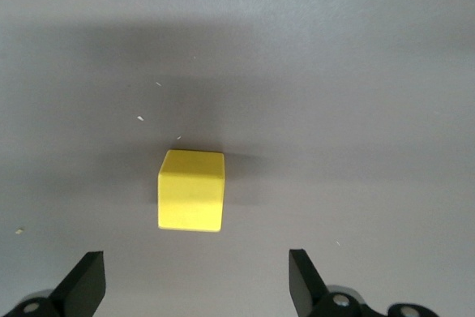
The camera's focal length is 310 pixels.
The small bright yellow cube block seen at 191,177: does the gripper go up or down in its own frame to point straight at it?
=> up
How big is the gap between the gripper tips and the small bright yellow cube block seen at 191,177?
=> approx. 75 millimetres
